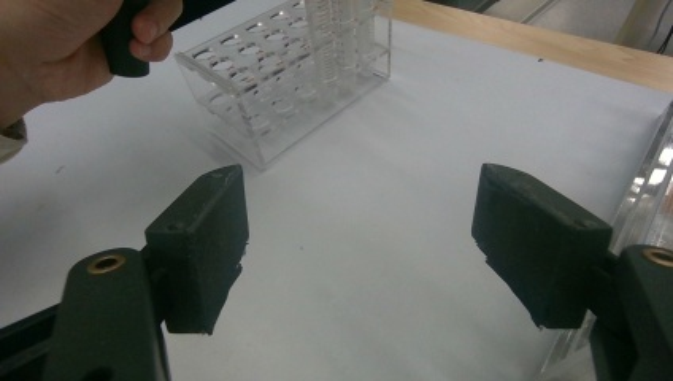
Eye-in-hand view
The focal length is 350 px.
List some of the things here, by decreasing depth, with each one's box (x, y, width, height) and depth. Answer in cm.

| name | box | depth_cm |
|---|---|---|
| clear test tube | [356, 0, 19, 73] | 27.5 |
| clear test tube | [335, 0, 22, 90] | 27.1 |
| clear test tube | [305, 0, 33, 100] | 25.6 |
| clear plastic box | [176, 0, 216, 170] | 22.9 |

